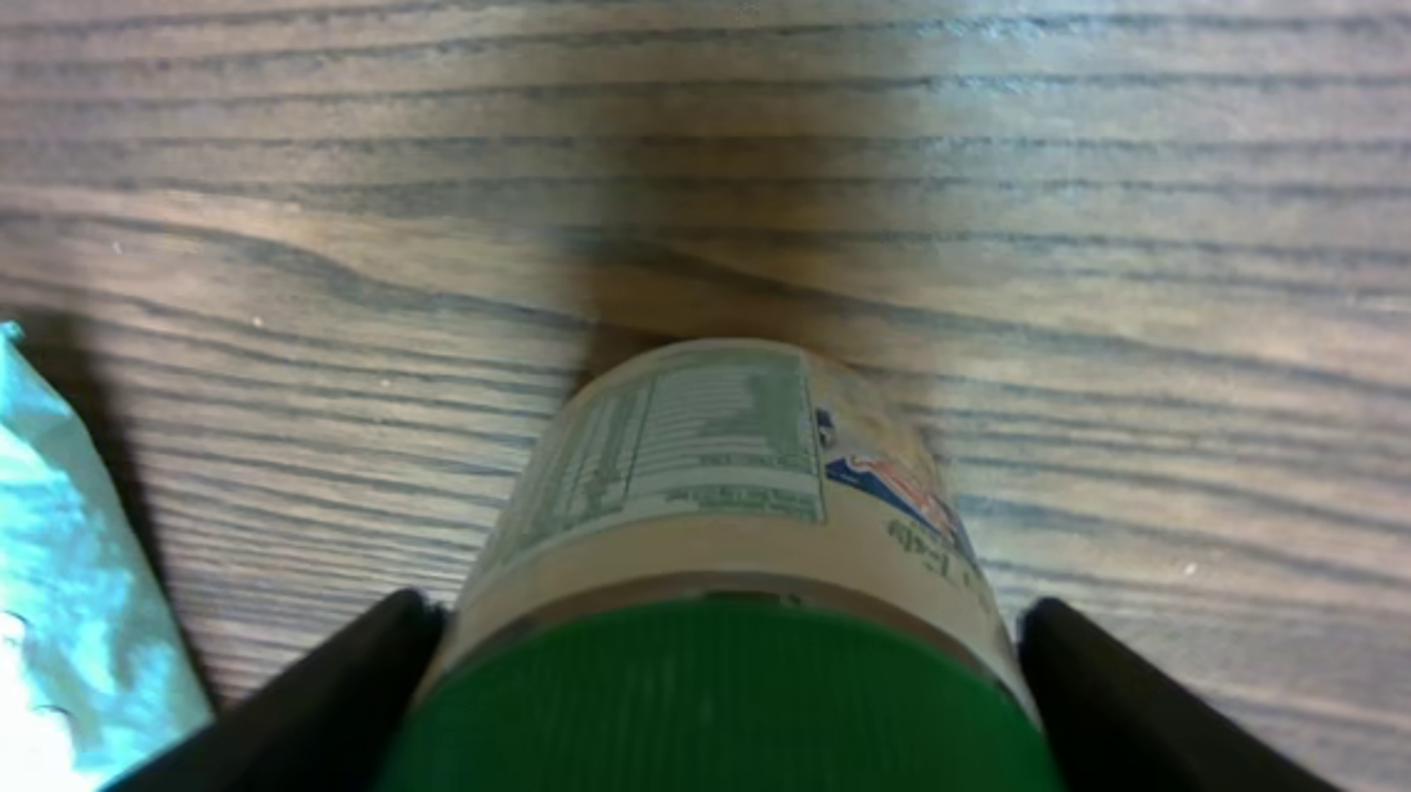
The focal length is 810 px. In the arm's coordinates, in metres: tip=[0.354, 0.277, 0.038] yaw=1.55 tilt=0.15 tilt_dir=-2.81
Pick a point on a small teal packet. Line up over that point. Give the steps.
Small teal packet: pixel (83, 693)
Where the gripper would land: (767, 477)
Gap right in the picture ≈ -0.114 m
Gap up in the picture ≈ -0.036 m
Picture right, in the arm's axes = (cos(yaw), sin(yaw)) = (cos(1.55), sin(1.55)) = (0.021, 1.000)
Picture up, in the arm's axes = (-sin(yaw), cos(yaw)) = (-1.000, 0.021)
Move = gap right · picture right + gap up · picture up = -0.114 · (0.021, 1.000) + (-0.036) · (-1.000, 0.021) = (0.034, -0.115) m
Goal = tip + move = (0.354, 0.277) + (0.034, -0.115) = (0.388, 0.162) m
Distance to move = √(0.034² + (-0.115)²) = 0.120 m
Already lined up (within 0.02 m)? 0.120 ≥ 0.02, so no
